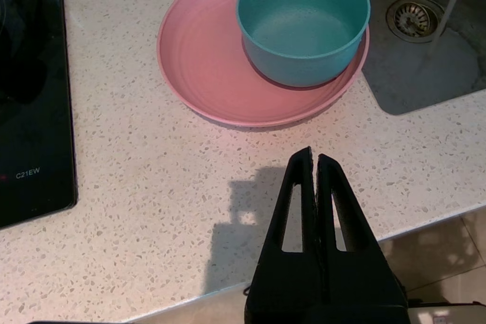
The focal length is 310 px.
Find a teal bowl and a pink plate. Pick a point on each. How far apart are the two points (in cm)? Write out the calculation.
Teal bowl: pixel (302, 33), depth ~ 30.3 cm
Pink plate: pixel (210, 74), depth ~ 29.3 cm
Gap across the image ~ 9.9 cm
Depth gap = 30.3 - 29.3 = 1.0 cm
Total distance = sqrt(gap across the image**2 + depth gap**2) = sqrt(9.9**2 + 1.0**2) = 10.0 cm
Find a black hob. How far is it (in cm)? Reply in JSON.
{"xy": [28, 190], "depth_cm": 26.7}
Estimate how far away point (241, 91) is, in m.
0.289
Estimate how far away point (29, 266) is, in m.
0.251
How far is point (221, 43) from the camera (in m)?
0.303
